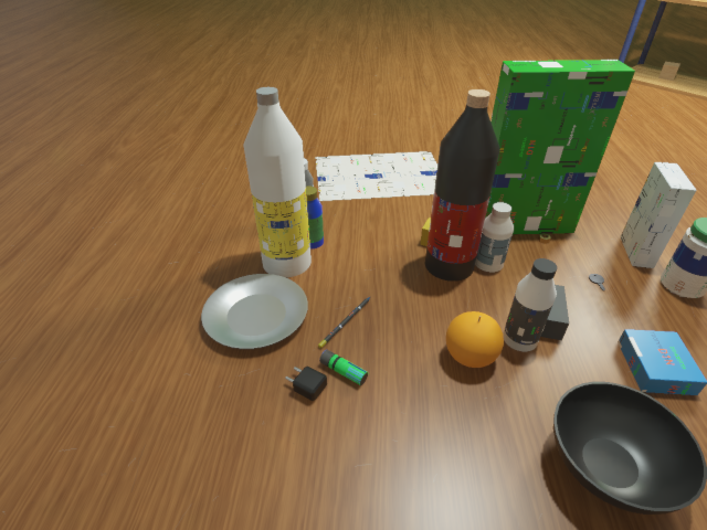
**What's the camera's distance to the plate at (x=254, y=310)? Answer in inches.**
29.2 inches

**Can you estimate how far the bottle at (x=277, y=188) is from the plate at (x=254, y=310)? Answer in inches.**
7.9 inches

**How far into the scene is the spot at pixel (x=528, y=318), counting from the camera? Answer in inches.**
25.3 inches

**Between the bowl at (x=629, y=448) and the spot at pixel (x=633, y=371), what's the distance? Answer in inches.**
5.1 inches

**Depth of the spot at pixel (x=674, y=500) from the viewer? Answer in inches.**
19.3 inches

**Which object lies further away from the lens, the bottle at (x=277, y=188) or the bowl at (x=629, y=448)?**
The bottle

**what's the real distance the spot at pixel (x=694, y=497) to the spot at pixel (x=629, y=396)
Answer in inches.**
5.0 inches

**Measured from the camera, is the spot at pixel (x=629, y=396) farther than the spot at pixel (x=266, y=329)? Answer yes or no.**
No

